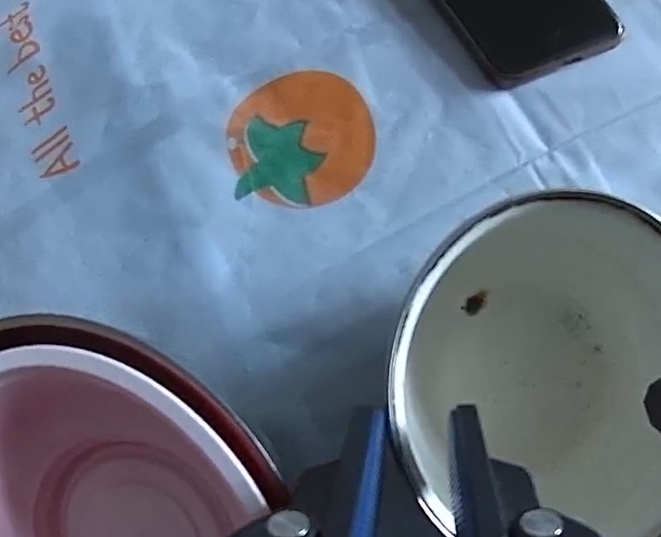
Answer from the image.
Prompt: I want to know how far pixel (x=178, y=128) is from the camera. Use inches. A rough figure will do.
Response: I'd estimate 7 inches.

Prompt: What is the distance between the camera and pixel (x=142, y=5) in inches? A rough figure will do.
Response: Roughly 8 inches.

Prompt: I need the actual distance from pixel (x=101, y=392) to pixel (x=28, y=46), not the on-screen one. Use inches. A rough figure will do.
Response: The distance is about 7 inches.

Prompt: Which of pixel (x=82, y=493) or pixel (x=28, y=46) is the shorter distance from the camera?
Response: Pixel (x=82, y=493) is nearer the lens.

Prompt: what is distance of pixel (x=411, y=161) to the camera
Use inches. A rough figure will do.
Response: Its depth is about 7 inches.

